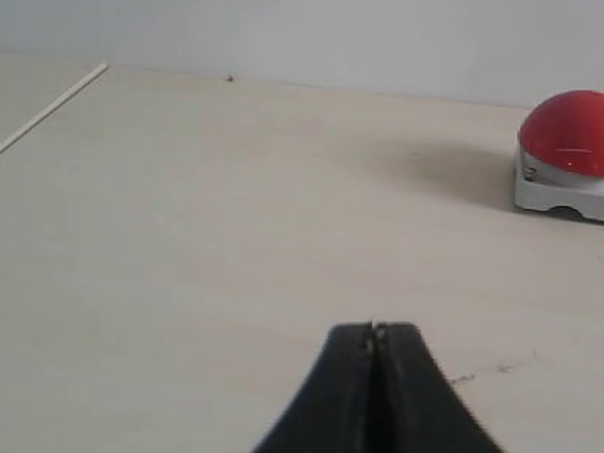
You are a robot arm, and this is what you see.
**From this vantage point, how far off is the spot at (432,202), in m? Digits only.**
0.545

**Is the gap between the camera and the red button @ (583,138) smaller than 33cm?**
no

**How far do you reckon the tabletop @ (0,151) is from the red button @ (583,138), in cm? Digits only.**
45.9

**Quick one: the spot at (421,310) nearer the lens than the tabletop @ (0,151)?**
yes

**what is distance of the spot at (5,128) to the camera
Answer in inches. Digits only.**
26.5

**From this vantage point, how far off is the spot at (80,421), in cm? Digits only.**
38.6

